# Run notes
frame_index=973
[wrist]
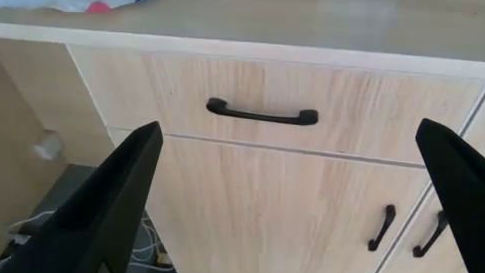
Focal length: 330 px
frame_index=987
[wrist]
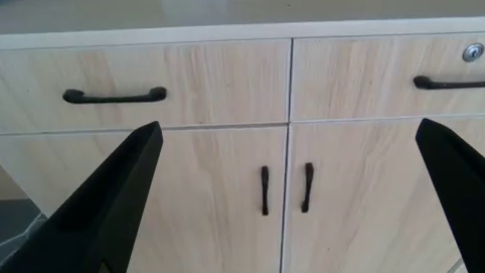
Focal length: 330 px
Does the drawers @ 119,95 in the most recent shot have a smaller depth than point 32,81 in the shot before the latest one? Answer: yes
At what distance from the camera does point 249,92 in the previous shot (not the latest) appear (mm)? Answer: 373
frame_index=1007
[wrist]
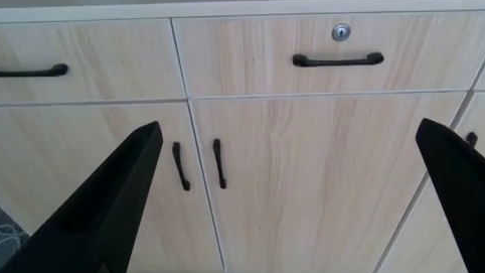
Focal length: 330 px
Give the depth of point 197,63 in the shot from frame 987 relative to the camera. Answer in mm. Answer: 415
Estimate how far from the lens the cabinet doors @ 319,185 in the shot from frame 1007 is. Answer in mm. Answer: 724
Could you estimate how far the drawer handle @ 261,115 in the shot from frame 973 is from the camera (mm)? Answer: 384
